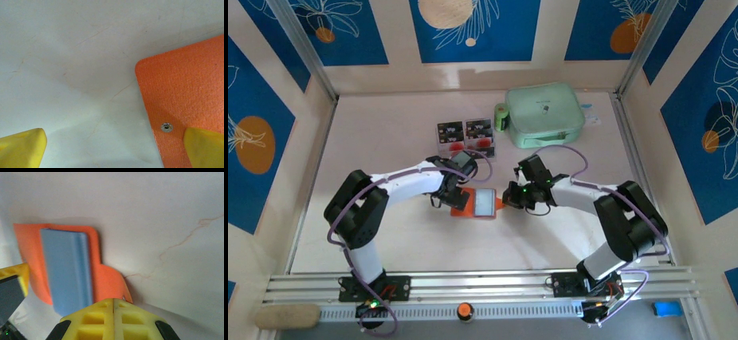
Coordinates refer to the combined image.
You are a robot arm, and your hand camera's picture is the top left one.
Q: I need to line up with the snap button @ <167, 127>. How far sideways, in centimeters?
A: Right by 3.7 centimeters.
